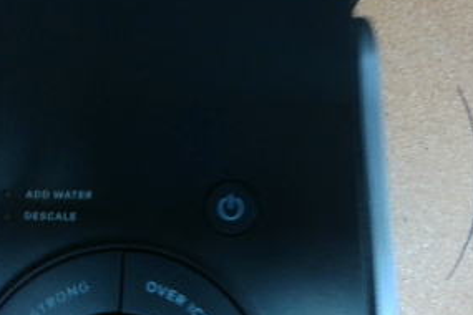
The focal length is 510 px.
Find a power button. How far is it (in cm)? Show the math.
Position in the image: (231, 204)
Endpoints: (232, 183), (232, 232)
Span in the image = 232 − 183 = 49 px
Physical span ≈ 1.1 cm
Distance = focal length × physical span / span in the image = 510 × 1.1 / 49 = 11.4 cm
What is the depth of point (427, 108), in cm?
43.0
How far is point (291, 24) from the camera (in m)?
0.124
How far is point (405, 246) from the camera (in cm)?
41.2
